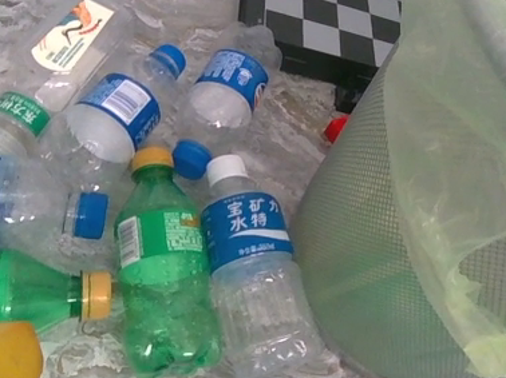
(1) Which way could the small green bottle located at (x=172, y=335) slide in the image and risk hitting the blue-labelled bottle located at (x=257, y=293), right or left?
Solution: right
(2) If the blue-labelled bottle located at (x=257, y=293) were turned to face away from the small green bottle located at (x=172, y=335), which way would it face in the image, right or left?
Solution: right
